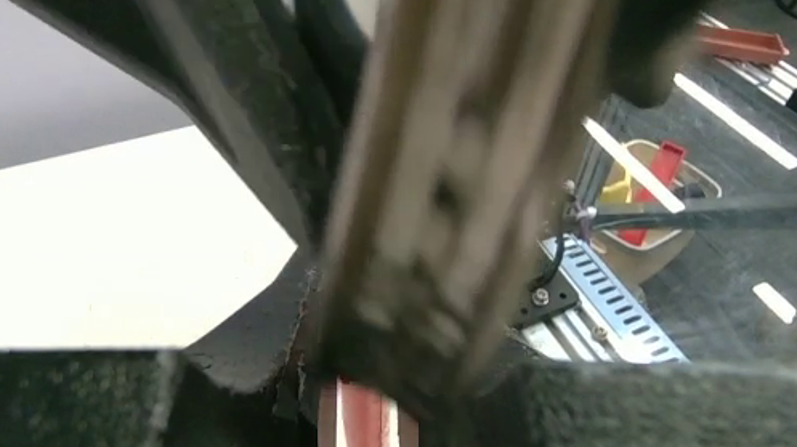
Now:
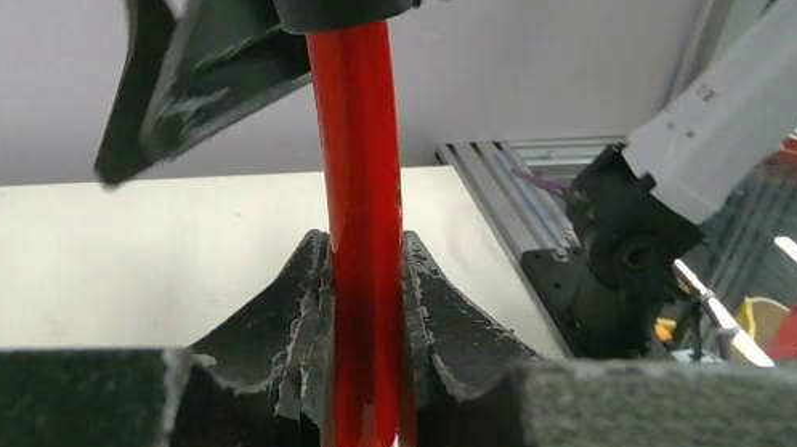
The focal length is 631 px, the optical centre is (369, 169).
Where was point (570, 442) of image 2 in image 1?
on the gripper
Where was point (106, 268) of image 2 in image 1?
[27, 261]
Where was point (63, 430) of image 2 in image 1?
on the gripper
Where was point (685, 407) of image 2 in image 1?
on the gripper
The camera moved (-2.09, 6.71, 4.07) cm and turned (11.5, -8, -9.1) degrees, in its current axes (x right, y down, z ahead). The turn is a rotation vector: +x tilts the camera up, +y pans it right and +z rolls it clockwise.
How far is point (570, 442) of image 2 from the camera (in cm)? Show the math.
In image 1: it moves with the camera, so can't triangulate
Depth by eye ≈ 3.4 cm
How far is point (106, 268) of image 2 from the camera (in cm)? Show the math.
In image 1: (27, 261)
Lens distortion: small
Without the rotation = (27, 261) rotated by (-11.5, 8, 9.1) degrees = (103, 337)
Disparity in y = 337 - 268 = 69 px
Pixels from centre = 337 - 169 = 168 px
Depth = (focal length * move down - pixels from centre * move ahead) / disparity = (631 * 6.71 - 168 * 4.07) / 69 = (4234.01 - 683.76) / 69 = 3550.25 / 69 = 51.5 cm
